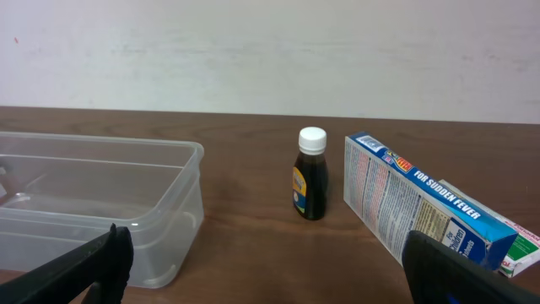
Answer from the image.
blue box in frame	yes
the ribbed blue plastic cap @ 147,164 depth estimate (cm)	ribbed blue plastic cap not visible
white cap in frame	yes
